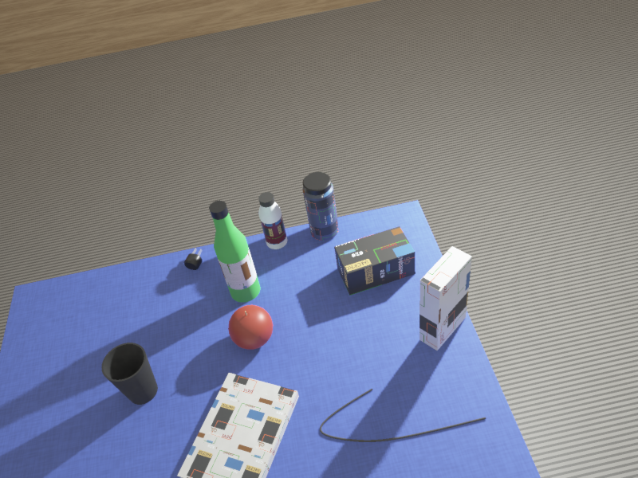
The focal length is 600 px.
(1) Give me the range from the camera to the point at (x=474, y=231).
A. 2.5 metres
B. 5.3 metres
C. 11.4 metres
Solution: A
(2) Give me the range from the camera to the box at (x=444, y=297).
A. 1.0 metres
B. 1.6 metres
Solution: A
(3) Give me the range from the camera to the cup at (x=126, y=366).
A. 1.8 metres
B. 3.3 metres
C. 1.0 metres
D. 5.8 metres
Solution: C
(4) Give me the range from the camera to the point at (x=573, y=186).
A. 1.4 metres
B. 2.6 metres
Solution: B
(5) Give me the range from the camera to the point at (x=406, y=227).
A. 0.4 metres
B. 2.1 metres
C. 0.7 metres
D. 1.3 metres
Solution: D
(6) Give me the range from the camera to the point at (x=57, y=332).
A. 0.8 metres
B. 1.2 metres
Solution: B
